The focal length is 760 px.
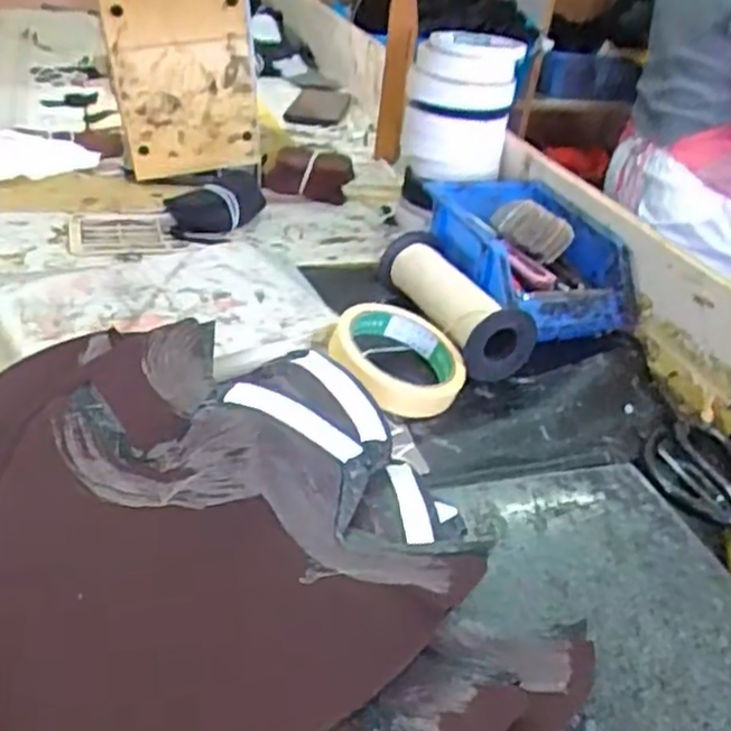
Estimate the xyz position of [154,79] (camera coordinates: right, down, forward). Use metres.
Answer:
(-0.211, -0.285, 0.761)

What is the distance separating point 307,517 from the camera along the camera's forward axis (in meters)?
0.337

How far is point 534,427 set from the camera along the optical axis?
0.519m

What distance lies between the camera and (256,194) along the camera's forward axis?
77.4 centimetres

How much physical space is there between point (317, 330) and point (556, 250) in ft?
0.767

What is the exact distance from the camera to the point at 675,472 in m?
0.492

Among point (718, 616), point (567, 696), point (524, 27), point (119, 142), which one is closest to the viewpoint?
point (567, 696)

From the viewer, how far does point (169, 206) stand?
2.383 ft

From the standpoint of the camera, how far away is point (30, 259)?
2.124ft

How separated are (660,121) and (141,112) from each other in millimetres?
1374

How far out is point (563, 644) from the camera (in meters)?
0.329

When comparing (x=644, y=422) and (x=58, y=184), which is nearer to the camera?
(x=644, y=422)

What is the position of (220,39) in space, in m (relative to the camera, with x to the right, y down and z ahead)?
(-0.147, -0.330, 0.775)

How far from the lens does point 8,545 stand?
0.310 meters

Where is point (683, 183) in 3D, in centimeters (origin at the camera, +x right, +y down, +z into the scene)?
(69.4, -39.8, 166.8)

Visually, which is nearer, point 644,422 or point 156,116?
point 644,422

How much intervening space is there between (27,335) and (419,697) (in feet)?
1.160

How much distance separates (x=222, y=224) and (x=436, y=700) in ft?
1.776

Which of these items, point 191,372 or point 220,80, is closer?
point 191,372

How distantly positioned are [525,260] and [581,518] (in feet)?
0.902

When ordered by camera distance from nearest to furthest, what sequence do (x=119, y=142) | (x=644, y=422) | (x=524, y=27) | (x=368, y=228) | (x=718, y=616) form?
(x=718, y=616), (x=644, y=422), (x=368, y=228), (x=119, y=142), (x=524, y=27)

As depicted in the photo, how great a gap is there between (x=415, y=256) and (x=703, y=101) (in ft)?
4.512

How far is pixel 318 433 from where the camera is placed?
0.366m
